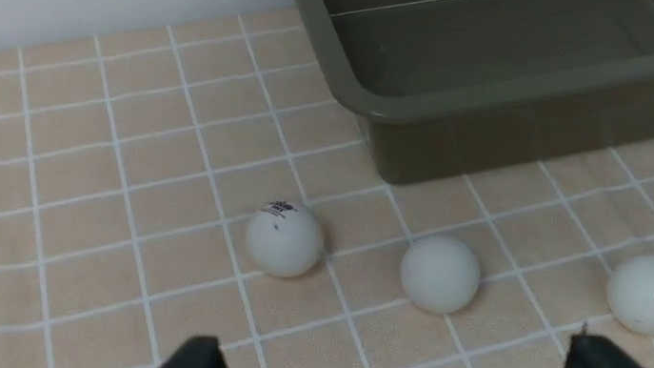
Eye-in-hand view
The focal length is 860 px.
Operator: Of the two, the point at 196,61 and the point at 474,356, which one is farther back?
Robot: the point at 196,61
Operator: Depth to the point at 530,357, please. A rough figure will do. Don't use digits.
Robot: four hundred twenty-two millimetres
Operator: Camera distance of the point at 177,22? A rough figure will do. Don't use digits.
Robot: six hundred seven millimetres
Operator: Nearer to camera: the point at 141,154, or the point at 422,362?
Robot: the point at 422,362
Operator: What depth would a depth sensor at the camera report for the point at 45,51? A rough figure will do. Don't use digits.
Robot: five hundred seventy-eight millimetres
